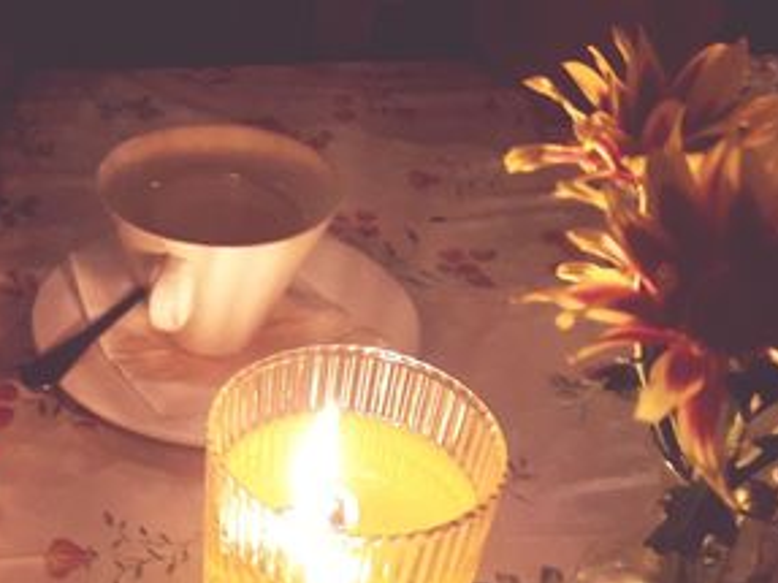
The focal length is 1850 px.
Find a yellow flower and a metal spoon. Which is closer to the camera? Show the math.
Yellow flower: pixel (638, 109), depth ~ 50.0 cm
Metal spoon: pixel (77, 345), depth ~ 64.1 cm
Depths: 50.0 < 64.1
Closer to the camera: yellow flower
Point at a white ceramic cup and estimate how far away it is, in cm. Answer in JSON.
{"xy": [218, 226], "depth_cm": 64.5}
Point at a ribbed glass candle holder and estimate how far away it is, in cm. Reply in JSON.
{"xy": [351, 559], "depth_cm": 48.8}
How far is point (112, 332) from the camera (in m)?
0.65
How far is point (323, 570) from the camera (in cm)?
49.3
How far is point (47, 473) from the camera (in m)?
0.60
